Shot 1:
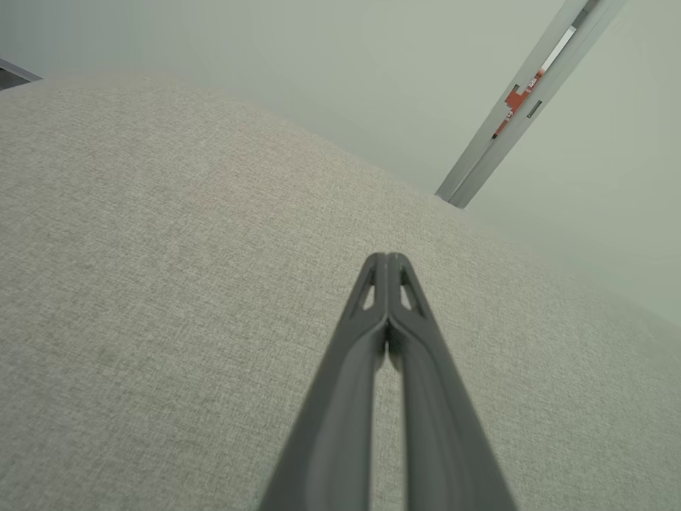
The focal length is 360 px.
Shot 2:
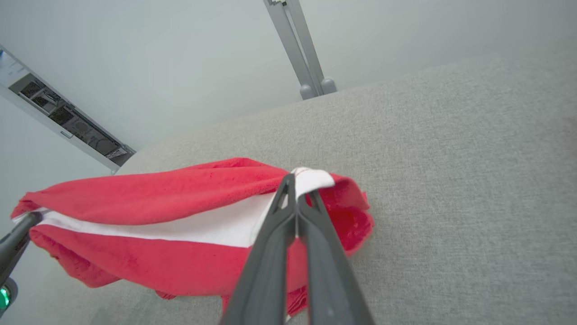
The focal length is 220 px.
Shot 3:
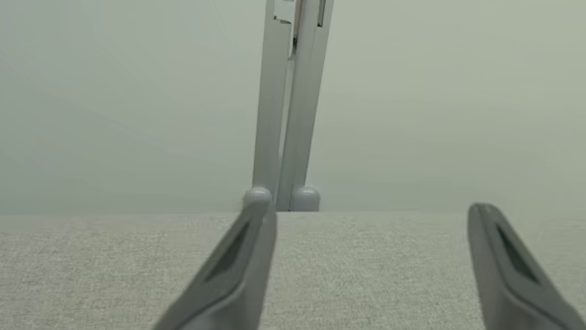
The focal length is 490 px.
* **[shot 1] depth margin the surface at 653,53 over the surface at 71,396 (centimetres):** 36.6
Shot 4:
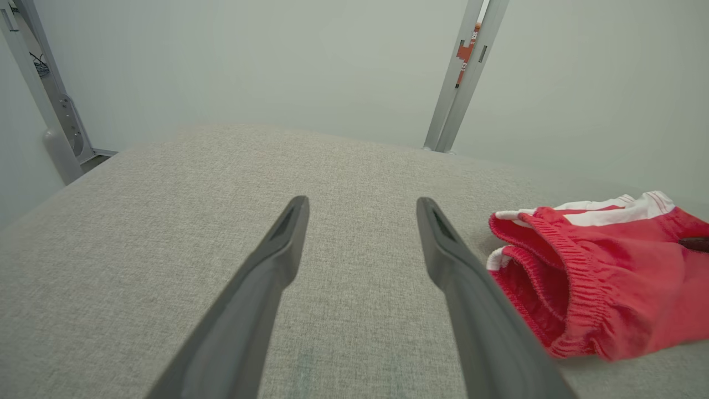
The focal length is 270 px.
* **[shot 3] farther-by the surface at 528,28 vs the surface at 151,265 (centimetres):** 36.5
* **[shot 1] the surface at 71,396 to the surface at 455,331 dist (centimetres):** 22.4
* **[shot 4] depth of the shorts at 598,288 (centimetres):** 14.7
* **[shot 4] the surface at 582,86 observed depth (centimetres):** 61.6
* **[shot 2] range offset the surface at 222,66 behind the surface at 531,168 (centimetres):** 51.1
